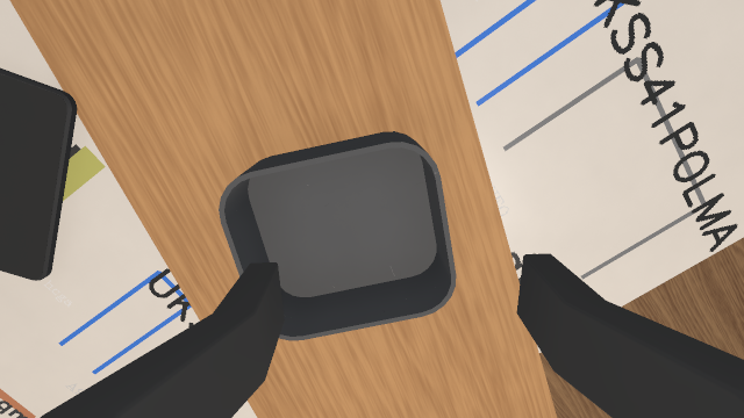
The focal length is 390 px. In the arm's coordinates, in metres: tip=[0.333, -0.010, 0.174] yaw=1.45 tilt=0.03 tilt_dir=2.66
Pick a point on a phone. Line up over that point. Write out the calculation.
Phone: at (31, 172)
Where the gripper would land: (379, 179)
Gap right in the picture ≈ -0.243 m
Gap up in the picture ≈ 0.015 m
Picture right, in the arm's axes = (cos(yaw), sin(yaw)) = (cos(1.45), sin(1.45)) = (0.121, 0.993)
Picture up, in the arm's axes = (-sin(yaw), cos(yaw)) = (-0.993, 0.121)
Move = gap right × picture right + gap up × picture up = -0.243 × (0.121, 0.993) + 0.015 × (-0.993, 0.121) = (-0.044, -0.239) m
New position = tip + move = (0.333, -0.010) + (-0.044, -0.239) = (0.289, -0.249) m
Length of the move = √((-0.044)² + (-0.239)²) = 0.243 m
Lined up to begin with (within 0.02 m)? 0.243 ≥ 0.02, so no
